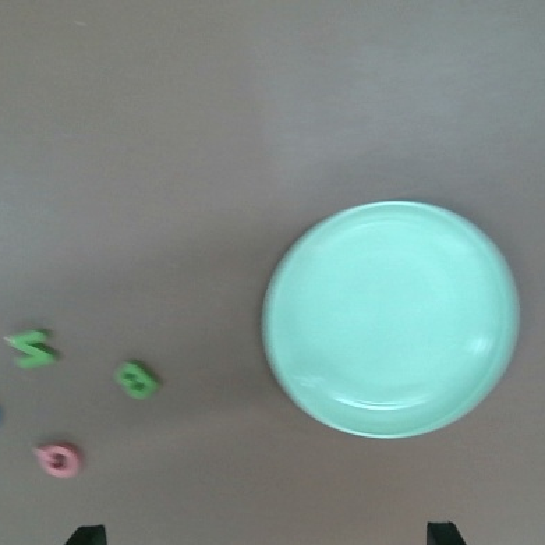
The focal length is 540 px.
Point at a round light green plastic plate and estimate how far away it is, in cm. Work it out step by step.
Pixel: (390, 317)
Endpoints: (264, 319), (517, 319)
Size in pixels = 517 - 264 = 253 px
Physical size ~ 20.2 cm
Depth = focal length * physical size / size in pixels = 540 * 20.2 / 253 = 43.1 cm
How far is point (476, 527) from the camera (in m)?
0.515
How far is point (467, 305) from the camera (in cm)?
44.6
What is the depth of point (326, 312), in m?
0.454
